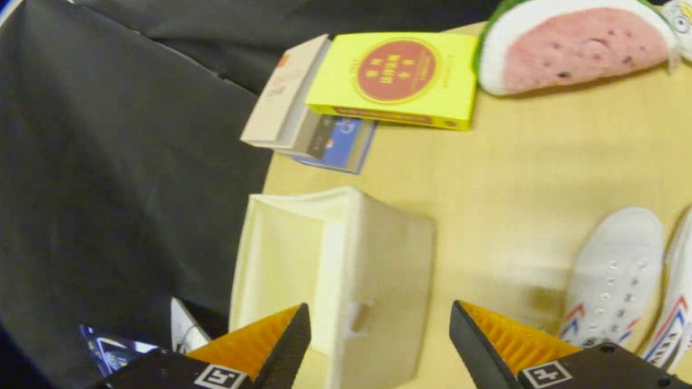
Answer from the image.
(1) What's the camera depth reading for the watermelon-slice plush at (576,34)? Answer in cm. No need to be exact.
Solution: 19 centimetres.
(2) The wooden table at (522,165) from the spot at (288,178), distance? Answer in cm. No need to be exact.
Solution: 47 centimetres.
